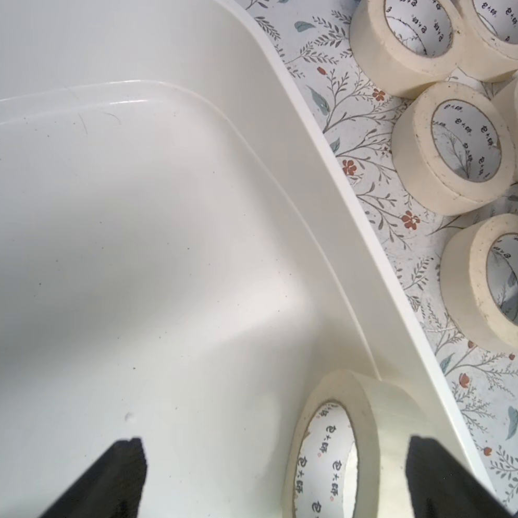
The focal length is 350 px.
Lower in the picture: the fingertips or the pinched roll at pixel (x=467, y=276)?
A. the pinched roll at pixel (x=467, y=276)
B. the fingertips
B
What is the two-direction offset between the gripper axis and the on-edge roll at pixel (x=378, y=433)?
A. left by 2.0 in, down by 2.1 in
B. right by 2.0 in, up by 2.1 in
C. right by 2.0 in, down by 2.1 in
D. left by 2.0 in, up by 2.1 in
C
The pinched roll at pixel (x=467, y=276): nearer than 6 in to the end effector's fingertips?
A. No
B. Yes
A
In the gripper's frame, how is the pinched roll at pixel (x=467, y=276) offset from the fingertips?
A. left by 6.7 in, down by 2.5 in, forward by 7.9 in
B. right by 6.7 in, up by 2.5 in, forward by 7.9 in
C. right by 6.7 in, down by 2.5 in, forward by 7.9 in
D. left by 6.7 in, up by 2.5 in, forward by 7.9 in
C
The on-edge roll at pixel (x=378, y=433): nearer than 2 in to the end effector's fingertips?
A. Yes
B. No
B
